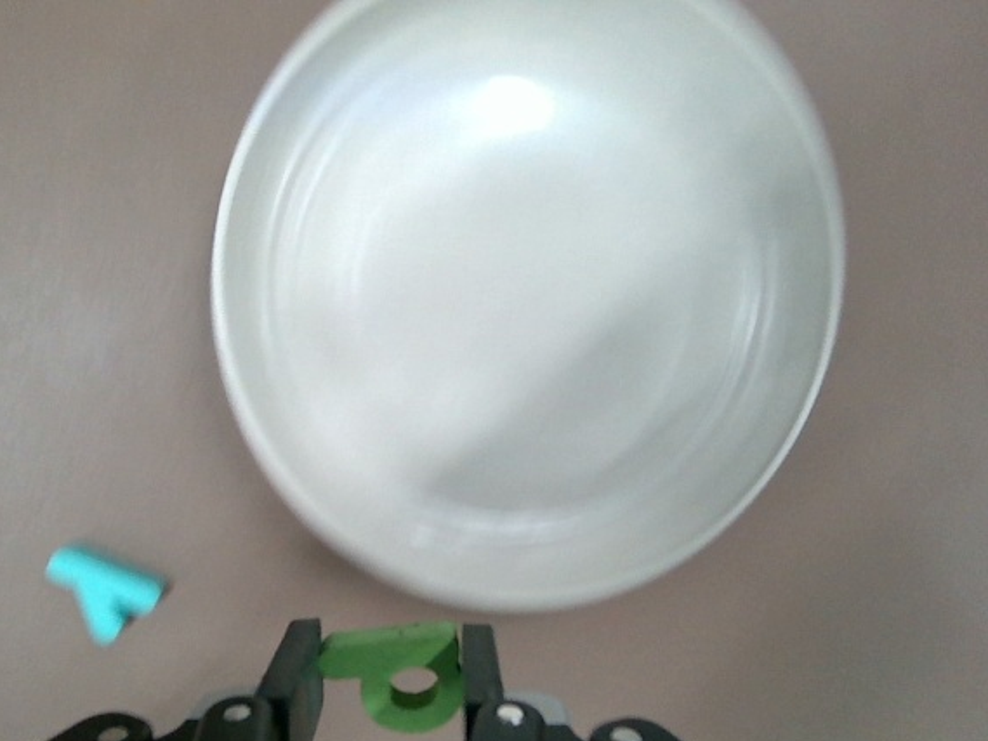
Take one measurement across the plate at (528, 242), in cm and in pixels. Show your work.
Actual size ≈ 19.7 cm
Opposite edges: (214, 305), (837, 305)
Size in pixels = 837 - 214 = 623 px
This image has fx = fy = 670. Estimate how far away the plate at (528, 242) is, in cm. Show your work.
Depth = focal length × actual size / size in pixels = 670 × 19.7 / 623 = 21.2 cm
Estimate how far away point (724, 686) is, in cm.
26.6
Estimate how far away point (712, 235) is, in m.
0.228
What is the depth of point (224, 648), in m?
0.230
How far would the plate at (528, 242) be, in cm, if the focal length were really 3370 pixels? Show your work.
Depth = focal length × actual size / size in pixels = 3370 × 19.7 / 623 = 106.6 cm
